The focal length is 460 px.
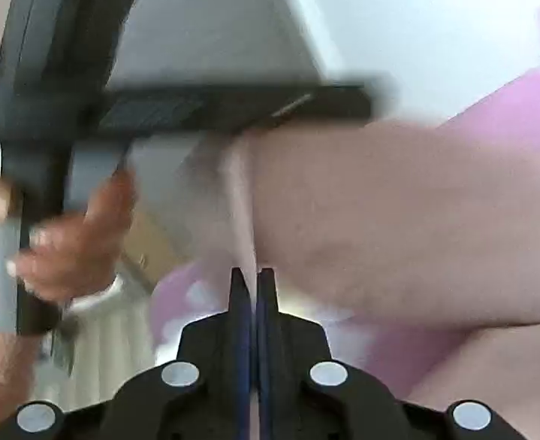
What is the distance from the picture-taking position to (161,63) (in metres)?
1.192

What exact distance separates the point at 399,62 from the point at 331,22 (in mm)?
340

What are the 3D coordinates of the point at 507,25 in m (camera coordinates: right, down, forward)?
(0.328, -0.253, 0.527)

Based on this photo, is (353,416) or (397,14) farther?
(397,14)

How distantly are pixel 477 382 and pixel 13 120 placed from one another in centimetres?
23.8

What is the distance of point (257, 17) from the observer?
3.934 feet

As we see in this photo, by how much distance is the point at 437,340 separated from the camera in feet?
0.842

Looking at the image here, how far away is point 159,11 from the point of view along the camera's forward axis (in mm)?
1117

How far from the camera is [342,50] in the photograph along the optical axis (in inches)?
48.42

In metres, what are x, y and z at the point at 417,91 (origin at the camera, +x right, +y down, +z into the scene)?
(0.320, -0.269, 0.924)

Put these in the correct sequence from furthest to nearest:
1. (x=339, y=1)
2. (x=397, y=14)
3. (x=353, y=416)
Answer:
(x=339, y=1) → (x=397, y=14) → (x=353, y=416)

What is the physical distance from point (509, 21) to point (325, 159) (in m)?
0.519

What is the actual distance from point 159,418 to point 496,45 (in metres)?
0.677

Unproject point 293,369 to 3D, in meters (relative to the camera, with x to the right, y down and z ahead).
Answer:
(0.005, 0.029, 0.086)

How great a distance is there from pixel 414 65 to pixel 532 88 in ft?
1.690

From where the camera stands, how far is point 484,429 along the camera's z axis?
2.61 inches

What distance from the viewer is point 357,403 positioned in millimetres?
73

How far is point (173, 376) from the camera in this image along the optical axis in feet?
0.260

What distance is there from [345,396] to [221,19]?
4.110 ft

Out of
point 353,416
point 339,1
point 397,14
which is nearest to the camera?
point 353,416

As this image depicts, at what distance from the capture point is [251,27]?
121.1cm

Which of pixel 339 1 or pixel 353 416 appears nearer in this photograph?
pixel 353 416
